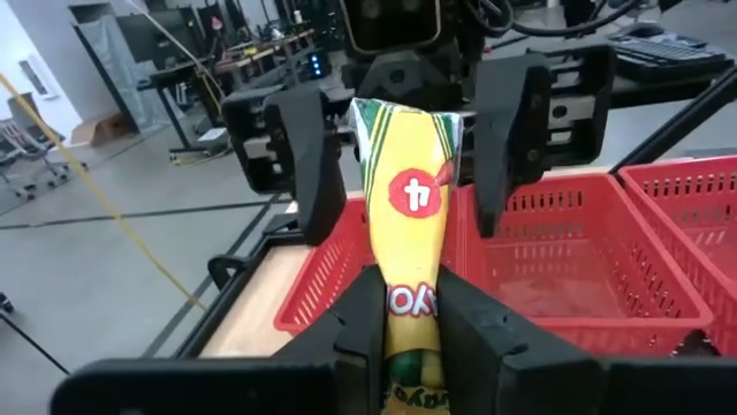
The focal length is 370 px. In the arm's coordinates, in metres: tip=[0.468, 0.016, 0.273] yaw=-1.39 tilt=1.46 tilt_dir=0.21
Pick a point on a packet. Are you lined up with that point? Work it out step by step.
Packet: at (411, 249)
Going straight down, the gripper lands at: (405, 276)
Offset right in the image ≈ 0.003 m
Offset up in the image ≈ -0.011 m, after correcting for the viewing angle (in raw pixels, the point is above the landing spot)
Image right, in the arm's axes = (cos(yaw), sin(yaw)) = (cos(-1.39), sin(-1.39)) = (0.180, -0.984)
Image up, in the arm's axes = (-sin(yaw), cos(yaw)) = (0.984, 0.180)
Move = offset right * image right + offset up * image up = 0.003 * (0.180, -0.984) + (-0.011) * (0.984, 0.180) = (-0.010, -0.005) m
Target = tip + move = (0.468, 0.016) + (-0.010, -0.005) = (0.458, 0.011) m
Distance to move = sqrt((-0.010)^2 + (-0.005)^2) = 0.011 m
Lined up (within 0.02 m)? 0.011 < 0.02, so yes
